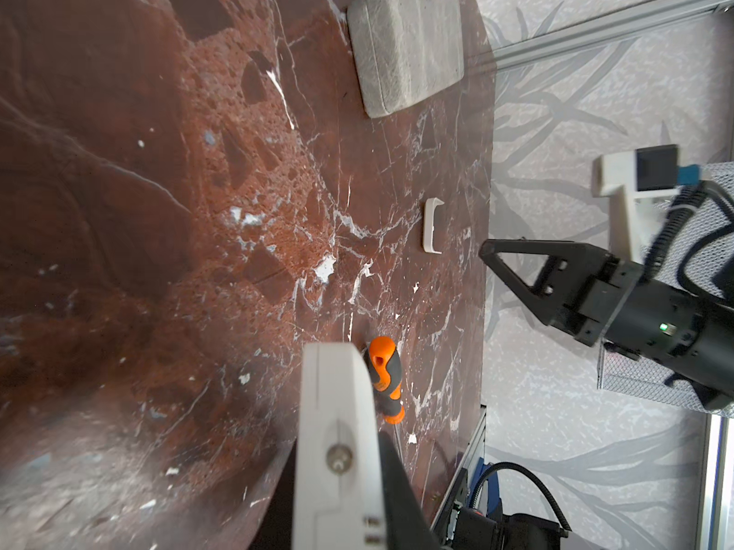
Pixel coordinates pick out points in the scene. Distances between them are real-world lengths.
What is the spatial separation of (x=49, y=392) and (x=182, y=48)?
118 mm

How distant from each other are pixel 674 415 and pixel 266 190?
800 mm

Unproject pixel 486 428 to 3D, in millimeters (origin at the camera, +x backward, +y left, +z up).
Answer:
(-759, -283, -343)

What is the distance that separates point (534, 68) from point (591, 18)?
10.3 centimetres

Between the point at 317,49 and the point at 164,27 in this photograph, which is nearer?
the point at 164,27

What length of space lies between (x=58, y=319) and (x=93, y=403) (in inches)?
1.10

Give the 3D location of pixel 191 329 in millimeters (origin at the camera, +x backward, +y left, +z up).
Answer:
(-122, 72, -21)

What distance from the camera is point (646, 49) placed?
1.907 ft

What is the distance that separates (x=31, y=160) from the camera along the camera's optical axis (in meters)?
0.080

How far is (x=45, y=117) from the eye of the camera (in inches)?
3.20

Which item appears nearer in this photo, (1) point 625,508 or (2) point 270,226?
(2) point 270,226

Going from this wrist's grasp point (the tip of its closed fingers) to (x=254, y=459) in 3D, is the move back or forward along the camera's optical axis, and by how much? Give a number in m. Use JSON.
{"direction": "forward", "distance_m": 0.059}

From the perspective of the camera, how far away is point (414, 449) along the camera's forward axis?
0.355 m

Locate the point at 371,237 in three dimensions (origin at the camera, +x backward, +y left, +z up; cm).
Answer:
(-24.4, -0.3, 2.8)

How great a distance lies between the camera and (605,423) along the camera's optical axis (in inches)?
25.38

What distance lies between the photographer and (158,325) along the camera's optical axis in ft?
0.363

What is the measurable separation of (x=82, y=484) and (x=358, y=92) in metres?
0.237

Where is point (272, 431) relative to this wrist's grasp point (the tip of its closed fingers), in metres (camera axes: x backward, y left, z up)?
(-0.069, 0.044, -0.028)

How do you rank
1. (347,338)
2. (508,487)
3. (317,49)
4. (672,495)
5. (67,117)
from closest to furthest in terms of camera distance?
(67,117) → (317,49) → (347,338) → (672,495) → (508,487)

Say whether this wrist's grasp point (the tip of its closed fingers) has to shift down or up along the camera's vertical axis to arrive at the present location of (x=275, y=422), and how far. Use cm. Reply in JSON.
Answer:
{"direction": "down", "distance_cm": 2.4}

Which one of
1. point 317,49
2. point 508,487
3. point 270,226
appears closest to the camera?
point 270,226

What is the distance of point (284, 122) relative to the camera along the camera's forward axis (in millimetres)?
159

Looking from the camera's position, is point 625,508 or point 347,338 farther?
point 625,508

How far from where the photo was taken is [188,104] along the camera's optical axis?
115 millimetres

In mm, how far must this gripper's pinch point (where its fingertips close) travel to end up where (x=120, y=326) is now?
85

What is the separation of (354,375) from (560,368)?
743mm

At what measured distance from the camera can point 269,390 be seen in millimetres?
159
